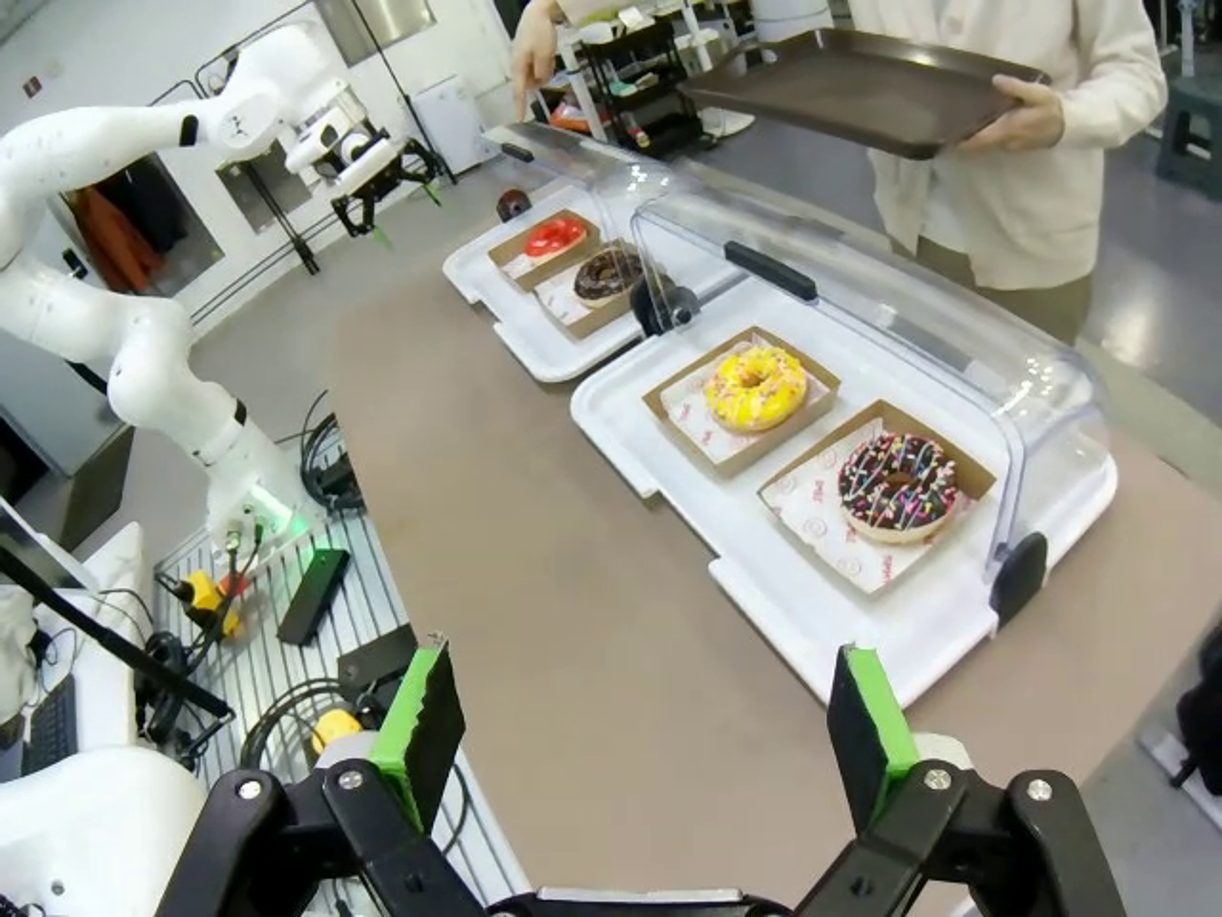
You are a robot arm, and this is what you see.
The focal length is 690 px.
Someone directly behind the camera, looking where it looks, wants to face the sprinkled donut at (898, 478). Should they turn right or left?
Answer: Right.
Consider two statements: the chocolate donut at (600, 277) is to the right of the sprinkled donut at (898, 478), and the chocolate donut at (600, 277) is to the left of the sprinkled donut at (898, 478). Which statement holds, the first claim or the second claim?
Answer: The second claim.
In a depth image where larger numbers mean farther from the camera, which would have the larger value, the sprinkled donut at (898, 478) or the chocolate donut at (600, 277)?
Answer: The chocolate donut.
